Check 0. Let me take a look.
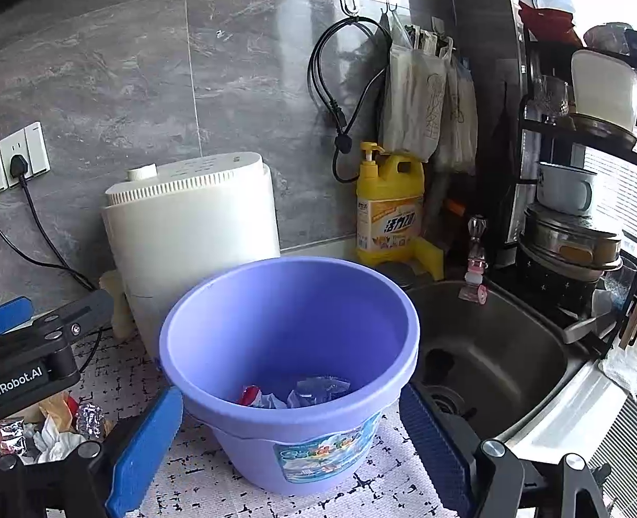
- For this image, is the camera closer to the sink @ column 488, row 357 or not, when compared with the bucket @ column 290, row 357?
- Nope
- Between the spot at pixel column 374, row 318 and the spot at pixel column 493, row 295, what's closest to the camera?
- The spot at pixel column 374, row 318
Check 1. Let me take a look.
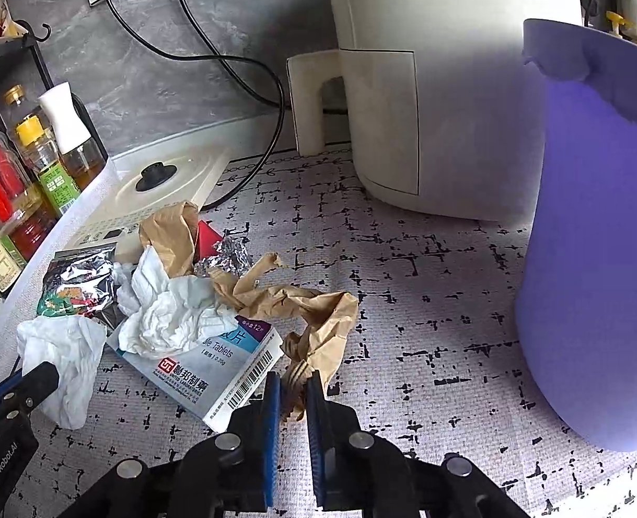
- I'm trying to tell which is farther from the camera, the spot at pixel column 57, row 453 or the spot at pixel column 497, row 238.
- The spot at pixel column 497, row 238
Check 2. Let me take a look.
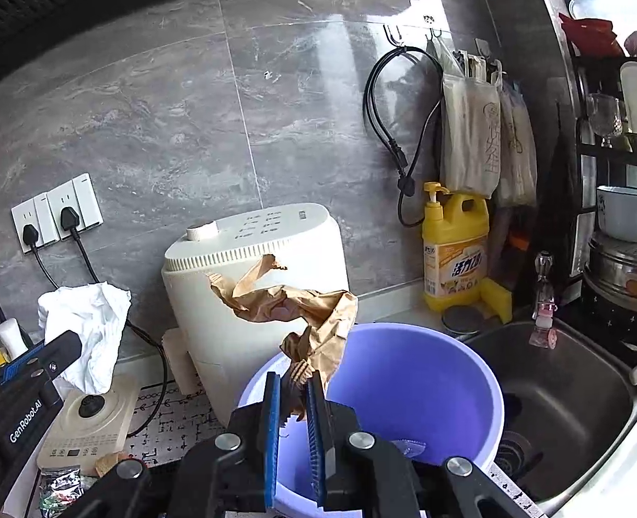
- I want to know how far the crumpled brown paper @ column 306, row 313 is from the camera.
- About 13.6 cm
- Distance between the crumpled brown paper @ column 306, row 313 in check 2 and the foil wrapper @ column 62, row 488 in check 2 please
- About 41.6 cm
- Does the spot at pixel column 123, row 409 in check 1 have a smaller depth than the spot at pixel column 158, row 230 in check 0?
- Yep
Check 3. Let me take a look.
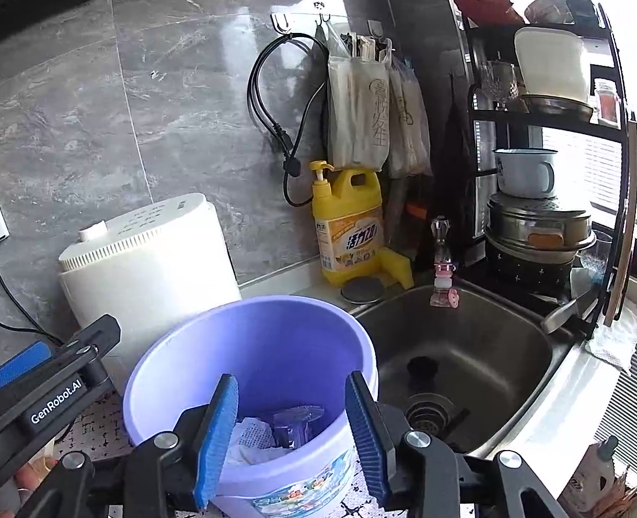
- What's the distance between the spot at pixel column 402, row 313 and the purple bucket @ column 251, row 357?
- About 36.2 cm
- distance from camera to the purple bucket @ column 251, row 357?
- About 31.9 cm
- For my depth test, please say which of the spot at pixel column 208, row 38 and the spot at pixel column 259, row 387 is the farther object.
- The spot at pixel column 208, row 38
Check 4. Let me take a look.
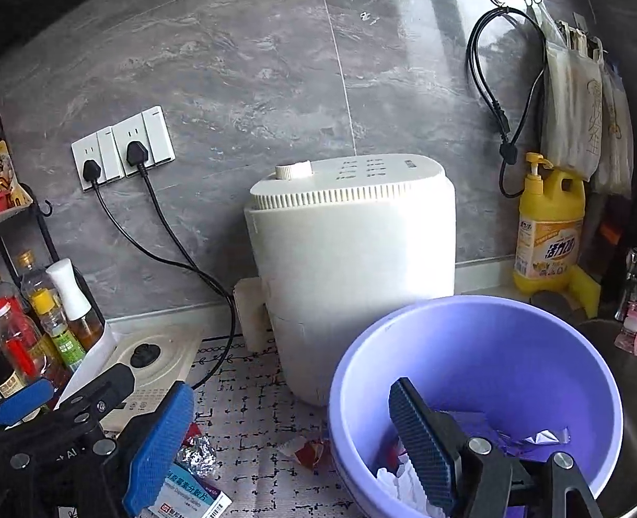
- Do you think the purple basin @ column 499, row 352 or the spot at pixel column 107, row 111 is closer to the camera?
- The purple basin @ column 499, row 352
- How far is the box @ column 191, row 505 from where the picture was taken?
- About 22.4 cm
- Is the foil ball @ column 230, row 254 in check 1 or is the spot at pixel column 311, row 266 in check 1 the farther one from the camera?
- The spot at pixel column 311, row 266 in check 1
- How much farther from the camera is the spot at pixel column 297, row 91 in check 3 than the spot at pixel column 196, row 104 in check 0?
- 9.5 cm
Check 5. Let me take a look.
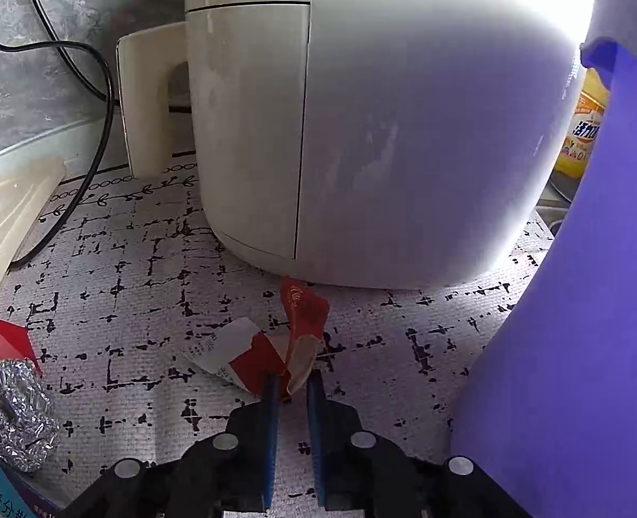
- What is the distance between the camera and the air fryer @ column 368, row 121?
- About 10.3 cm
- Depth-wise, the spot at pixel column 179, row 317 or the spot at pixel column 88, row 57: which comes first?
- The spot at pixel column 179, row 317
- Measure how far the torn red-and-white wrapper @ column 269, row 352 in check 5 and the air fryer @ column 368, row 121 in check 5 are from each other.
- About 10.0 cm
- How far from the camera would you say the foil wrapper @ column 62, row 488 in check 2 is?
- About 22.6 cm
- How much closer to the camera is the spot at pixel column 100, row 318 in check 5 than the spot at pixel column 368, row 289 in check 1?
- 6.5 cm
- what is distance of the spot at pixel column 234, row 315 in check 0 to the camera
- About 30.7 cm
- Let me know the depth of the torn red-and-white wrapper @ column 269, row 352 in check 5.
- About 13.3 cm
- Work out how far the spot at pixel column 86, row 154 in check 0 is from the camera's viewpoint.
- About 39.7 cm
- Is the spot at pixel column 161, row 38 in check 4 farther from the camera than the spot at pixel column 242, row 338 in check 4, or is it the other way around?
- The spot at pixel column 242, row 338 in check 4
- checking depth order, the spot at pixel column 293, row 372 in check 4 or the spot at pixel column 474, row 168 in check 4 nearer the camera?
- The spot at pixel column 293, row 372 in check 4
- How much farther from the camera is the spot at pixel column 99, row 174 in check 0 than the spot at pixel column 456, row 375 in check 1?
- 26.4 cm
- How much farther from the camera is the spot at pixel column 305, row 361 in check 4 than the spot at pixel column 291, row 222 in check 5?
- 18.1 cm
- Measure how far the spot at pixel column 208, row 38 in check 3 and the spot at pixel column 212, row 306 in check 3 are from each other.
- About 45.6 cm
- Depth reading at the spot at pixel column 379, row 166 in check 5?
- About 11.5 cm
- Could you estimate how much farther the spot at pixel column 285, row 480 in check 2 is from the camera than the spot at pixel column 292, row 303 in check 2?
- About 9.3 cm
